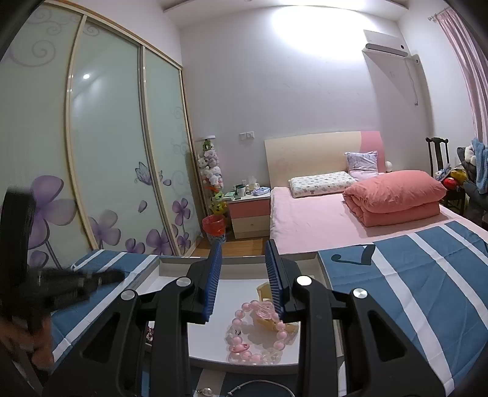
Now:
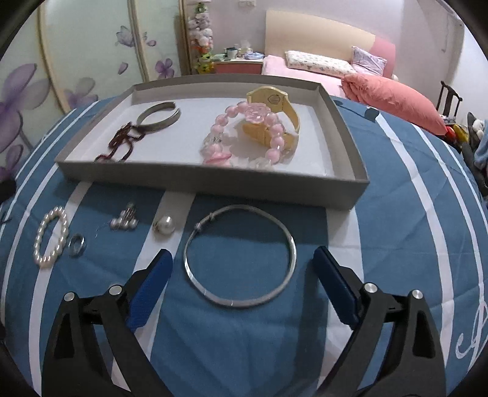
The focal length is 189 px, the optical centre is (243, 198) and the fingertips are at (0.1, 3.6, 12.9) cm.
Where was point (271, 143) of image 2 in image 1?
[277, 335]
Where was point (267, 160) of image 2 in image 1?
[275, 350]
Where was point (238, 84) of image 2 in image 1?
[250, 266]
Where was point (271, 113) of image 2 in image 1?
[276, 311]
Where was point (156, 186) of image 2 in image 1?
[195, 365]
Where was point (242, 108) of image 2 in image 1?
[254, 306]
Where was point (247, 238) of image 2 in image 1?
out of view
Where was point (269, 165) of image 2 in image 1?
[278, 351]
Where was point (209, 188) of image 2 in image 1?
[235, 370]
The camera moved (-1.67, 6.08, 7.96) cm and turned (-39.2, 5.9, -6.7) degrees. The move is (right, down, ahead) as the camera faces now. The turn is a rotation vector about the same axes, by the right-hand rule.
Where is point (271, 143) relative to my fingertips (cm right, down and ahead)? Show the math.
Match in image 1: (277, 335)
Lens distortion: too large to triangulate
Estimated depth ≈ 14.8 cm
Right of the camera ≈ 2.3 cm
Down from the camera ≈ -4.5 cm
From the fingertips = (right, down, depth) - fingertips = (2.3, -4.5, 14.8) - (0.1, 3.6, 12.9) = (2.2, -8.1, 1.9) cm
Between the fingers? no
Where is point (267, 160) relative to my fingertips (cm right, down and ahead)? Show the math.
Match in image 1: (275, 350)
Lens distortion: too large to triangulate
Estimated depth ≈ 14.4 cm
Right of the camera = (x - centre x) · depth / focal length = (267 - 243) · 14.4 / 189 = 1.8 cm
Down from the camera = (y - centre y) · depth / focal length = (160 - 198) · 14.4 / 189 = -2.9 cm
From the fingertips = (right, down, depth) - fingertips = (1.8, -2.9, 14.4) - (0.1, 3.6, 12.9) = (1.7, -6.5, 1.5) cm
Between the fingers? no
